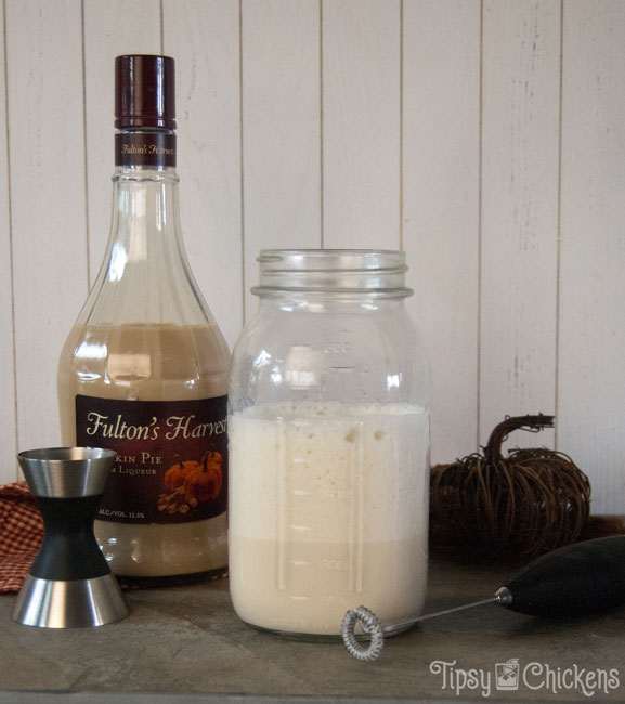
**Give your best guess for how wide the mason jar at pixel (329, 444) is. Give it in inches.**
3.6 in wide.

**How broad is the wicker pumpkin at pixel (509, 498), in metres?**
Just about 0.088 m.

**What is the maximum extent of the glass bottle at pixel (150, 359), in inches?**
That's around 10.4 in.

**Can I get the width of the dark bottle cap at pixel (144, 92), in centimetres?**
About 3.0 cm.

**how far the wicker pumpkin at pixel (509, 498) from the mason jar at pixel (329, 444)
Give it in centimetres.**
Looks like 16.0 cm.

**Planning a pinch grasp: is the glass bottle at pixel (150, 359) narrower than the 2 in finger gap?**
No

